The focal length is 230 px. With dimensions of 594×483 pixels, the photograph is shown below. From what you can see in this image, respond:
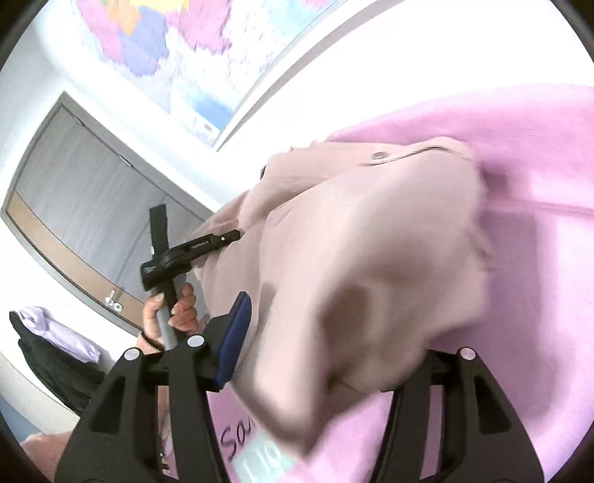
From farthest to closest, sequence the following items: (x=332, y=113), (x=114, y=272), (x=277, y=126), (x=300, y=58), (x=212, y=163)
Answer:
(x=114, y=272), (x=212, y=163), (x=277, y=126), (x=332, y=113), (x=300, y=58)

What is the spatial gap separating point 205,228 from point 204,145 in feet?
1.512

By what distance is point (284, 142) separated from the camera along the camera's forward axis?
42.2 centimetres

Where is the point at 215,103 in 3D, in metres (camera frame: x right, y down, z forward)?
(-0.168, -0.285, 0.403)

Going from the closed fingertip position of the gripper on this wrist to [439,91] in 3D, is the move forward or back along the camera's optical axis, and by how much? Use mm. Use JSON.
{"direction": "forward", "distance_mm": 28}

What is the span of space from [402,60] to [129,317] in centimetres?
164.9

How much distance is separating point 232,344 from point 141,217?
1332mm

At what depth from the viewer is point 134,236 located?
42.62 inches

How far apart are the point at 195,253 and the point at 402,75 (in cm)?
34.3

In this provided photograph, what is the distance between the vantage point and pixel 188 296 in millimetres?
321

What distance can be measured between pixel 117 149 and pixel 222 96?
43.79 inches

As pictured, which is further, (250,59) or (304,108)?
(304,108)

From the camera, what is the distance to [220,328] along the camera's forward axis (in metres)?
0.085

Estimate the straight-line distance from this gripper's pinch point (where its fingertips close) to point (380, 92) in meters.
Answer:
0.235

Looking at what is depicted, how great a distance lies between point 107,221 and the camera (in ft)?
3.254

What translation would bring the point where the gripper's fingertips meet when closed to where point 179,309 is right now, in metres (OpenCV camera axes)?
(-0.171, 0.066, 0.167)

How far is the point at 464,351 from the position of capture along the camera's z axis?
60mm

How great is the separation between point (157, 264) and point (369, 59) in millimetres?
371

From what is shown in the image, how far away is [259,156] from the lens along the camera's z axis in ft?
1.796

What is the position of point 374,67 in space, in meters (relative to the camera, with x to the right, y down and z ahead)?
(0.082, -0.179, 0.180)

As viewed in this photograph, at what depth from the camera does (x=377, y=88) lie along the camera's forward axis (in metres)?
0.205

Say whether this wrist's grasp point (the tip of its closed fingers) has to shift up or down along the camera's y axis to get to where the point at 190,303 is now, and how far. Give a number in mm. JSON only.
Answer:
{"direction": "down", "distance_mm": 61}

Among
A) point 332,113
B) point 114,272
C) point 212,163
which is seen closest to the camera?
point 332,113

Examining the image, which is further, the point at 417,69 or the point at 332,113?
the point at 332,113

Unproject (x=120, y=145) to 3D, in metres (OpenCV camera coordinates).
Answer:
(-1.029, -0.549, 0.972)

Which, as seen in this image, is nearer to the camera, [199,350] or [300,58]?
[199,350]

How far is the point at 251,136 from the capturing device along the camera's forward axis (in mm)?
471
